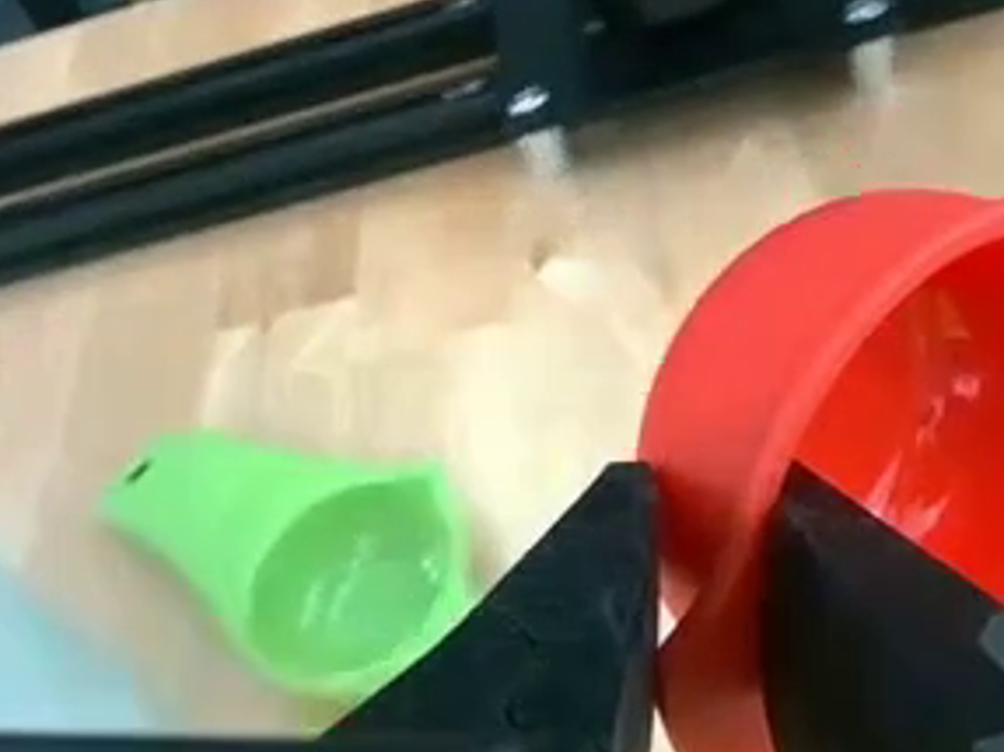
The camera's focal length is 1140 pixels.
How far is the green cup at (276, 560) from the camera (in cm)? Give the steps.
Real size ≈ 4.7 cm
Endpoints: (219, 618), (370, 467)
Size in pixels = √((370 − 219)² + (618 − 467)²) = 214 px
Distance = focal length × real size ÷ size in pixels = 1140 × 4.7 ÷ 214 = 25.0 cm
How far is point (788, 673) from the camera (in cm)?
8.8
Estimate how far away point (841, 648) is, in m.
0.076
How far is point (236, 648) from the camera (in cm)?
27.2
